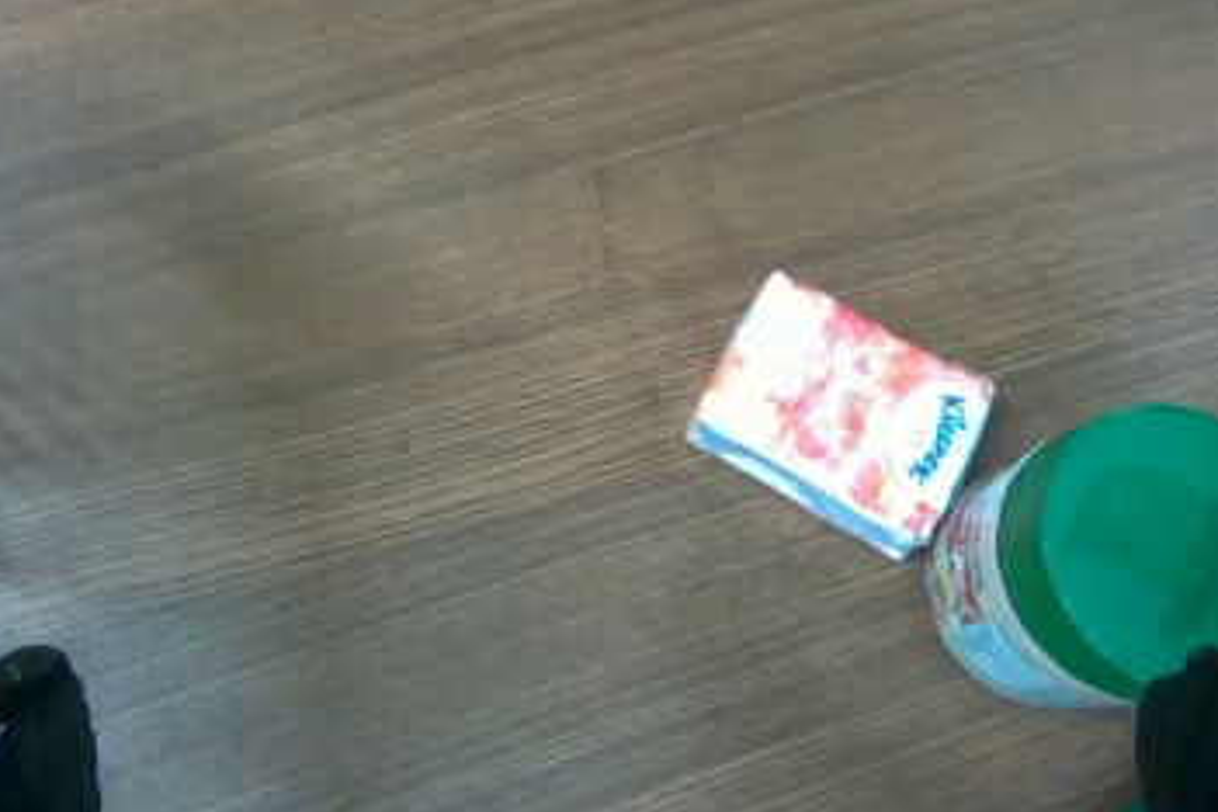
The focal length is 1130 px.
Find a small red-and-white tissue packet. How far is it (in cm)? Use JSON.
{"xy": [834, 411], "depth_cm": 31.6}
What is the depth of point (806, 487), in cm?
31.4
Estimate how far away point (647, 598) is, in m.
0.32
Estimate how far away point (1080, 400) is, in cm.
35.0
